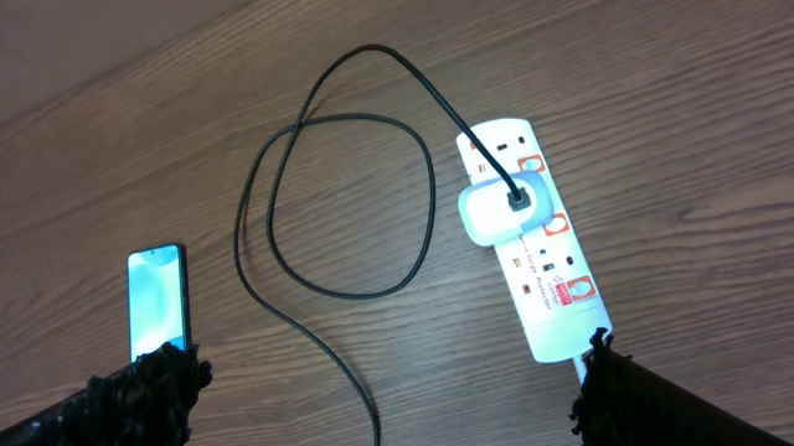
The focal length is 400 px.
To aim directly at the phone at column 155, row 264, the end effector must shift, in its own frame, down.
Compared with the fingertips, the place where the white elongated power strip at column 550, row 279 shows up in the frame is higher.
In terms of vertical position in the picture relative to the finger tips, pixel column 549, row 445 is further down.
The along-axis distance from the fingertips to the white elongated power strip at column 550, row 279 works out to 202 millimetres.
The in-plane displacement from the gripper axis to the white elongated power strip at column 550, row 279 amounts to 124 millimetres to the right and 105 millimetres down.
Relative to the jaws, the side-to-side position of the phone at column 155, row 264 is 268 millimetres to the left.
